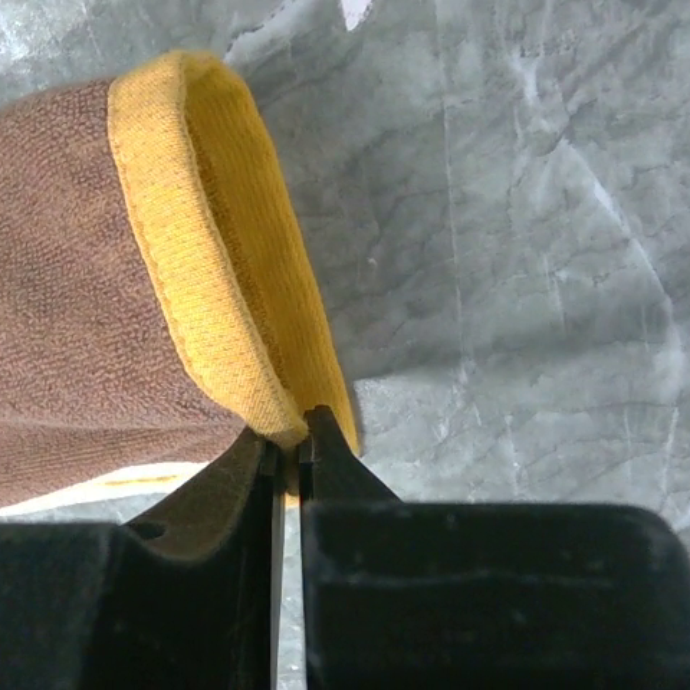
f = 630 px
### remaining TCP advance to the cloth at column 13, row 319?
2 centimeters.

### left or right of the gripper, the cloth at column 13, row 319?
Left.

